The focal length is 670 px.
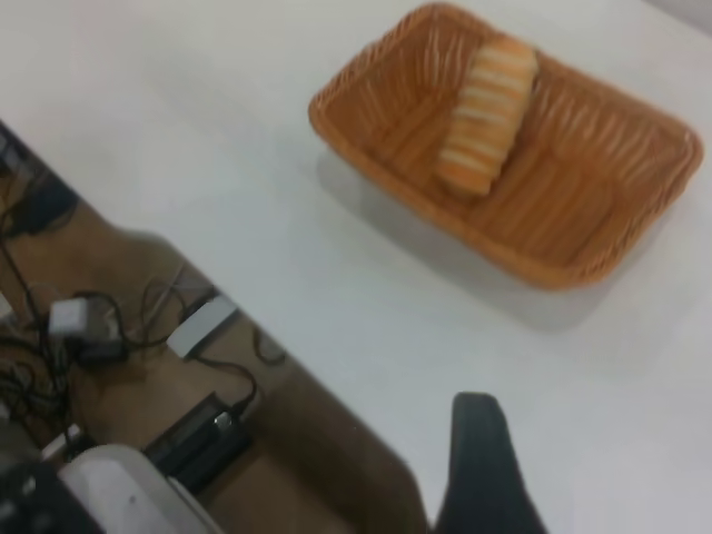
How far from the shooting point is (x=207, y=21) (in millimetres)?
754

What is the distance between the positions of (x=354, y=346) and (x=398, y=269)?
0.270 feet

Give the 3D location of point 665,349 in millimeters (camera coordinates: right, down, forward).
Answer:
(256, 63, 554)

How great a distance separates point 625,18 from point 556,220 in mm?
271

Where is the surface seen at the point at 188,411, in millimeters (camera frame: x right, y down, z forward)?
(-327, 280, 1374)

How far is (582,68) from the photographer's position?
2.279 feet

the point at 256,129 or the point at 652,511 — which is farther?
the point at 256,129

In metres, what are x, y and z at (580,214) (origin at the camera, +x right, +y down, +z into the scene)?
(0.206, -0.052, 0.609)

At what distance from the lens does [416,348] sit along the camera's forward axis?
567mm

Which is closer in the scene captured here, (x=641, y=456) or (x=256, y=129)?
(x=641, y=456)

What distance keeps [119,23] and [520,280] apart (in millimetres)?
524

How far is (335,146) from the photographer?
0.559m

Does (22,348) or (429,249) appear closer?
(429,249)

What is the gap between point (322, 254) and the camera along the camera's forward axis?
614mm

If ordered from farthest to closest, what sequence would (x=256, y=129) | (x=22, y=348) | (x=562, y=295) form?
1. (x=22, y=348)
2. (x=256, y=129)
3. (x=562, y=295)

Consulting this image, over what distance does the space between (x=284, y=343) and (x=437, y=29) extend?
0.327m

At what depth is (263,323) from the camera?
0.586 m

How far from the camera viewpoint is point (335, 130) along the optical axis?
0.564m

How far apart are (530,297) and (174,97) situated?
414 millimetres

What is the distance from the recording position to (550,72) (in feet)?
1.984

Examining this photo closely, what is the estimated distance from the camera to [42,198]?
162.5cm

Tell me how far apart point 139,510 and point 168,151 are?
1.380 feet

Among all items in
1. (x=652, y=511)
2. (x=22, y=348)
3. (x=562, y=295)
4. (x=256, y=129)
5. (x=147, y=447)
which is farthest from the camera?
(x=22, y=348)
